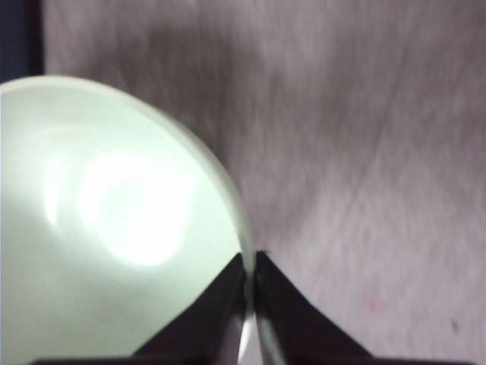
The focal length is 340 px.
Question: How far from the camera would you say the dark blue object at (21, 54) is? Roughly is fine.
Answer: 16 cm

